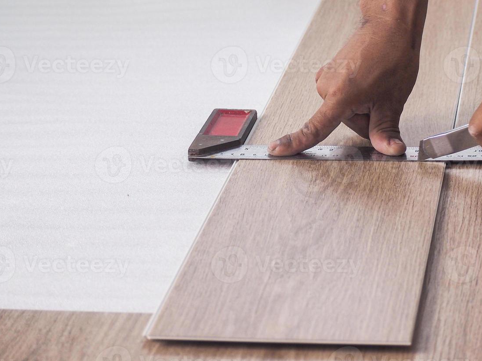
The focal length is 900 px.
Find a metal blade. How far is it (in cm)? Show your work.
Position in the image: (445, 143)
Edge pixels: (418, 152), (473, 137)
Apparent size = sqrt((473 - 418)^2 + (152 - 137)^2) = 57 px
True size ≈ 4.7 cm
Distance from the camera = focal length * true size / apparent size = 900 * 4.7 / 57 = 74.2 cm
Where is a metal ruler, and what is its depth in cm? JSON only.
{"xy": [241, 125], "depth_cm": 83.6}
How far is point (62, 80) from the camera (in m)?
0.980
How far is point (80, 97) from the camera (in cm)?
93.9
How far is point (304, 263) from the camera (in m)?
0.657
